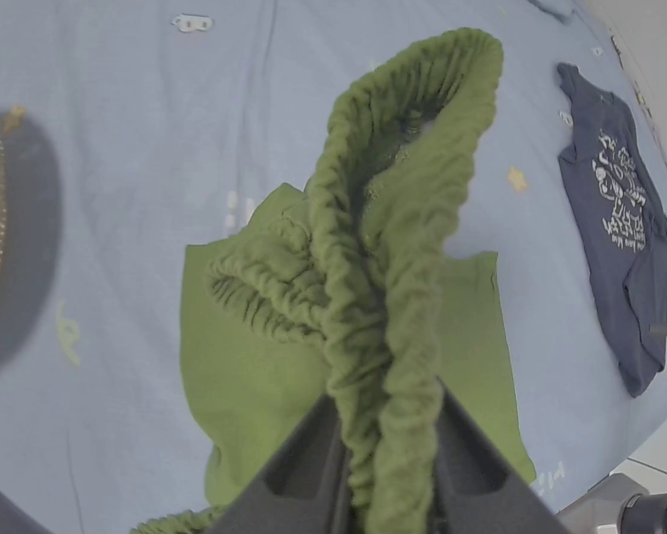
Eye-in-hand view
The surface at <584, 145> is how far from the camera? 37.9 centimeters.
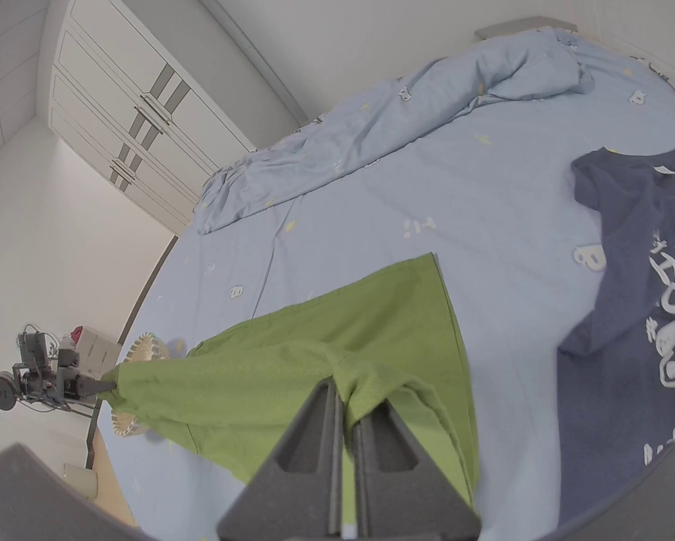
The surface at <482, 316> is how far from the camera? 22.3 centimeters.
